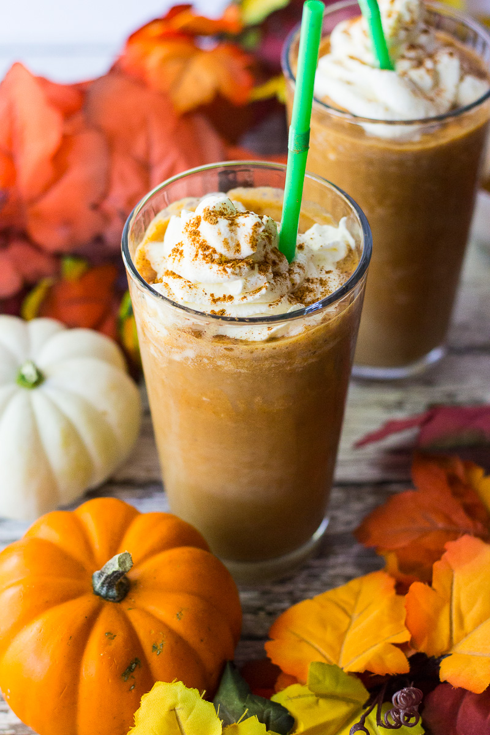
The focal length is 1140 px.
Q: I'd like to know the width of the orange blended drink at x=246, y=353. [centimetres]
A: 7.5 centimetres
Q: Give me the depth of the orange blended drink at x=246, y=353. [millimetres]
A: 385 millimetres
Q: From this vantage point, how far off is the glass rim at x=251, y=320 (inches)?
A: 14.7 inches
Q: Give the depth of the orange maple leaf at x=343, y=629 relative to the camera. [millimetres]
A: 418 millimetres
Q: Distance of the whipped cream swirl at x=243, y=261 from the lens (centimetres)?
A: 38.6 centimetres
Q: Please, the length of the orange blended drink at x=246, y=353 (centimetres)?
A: 15.0 centimetres
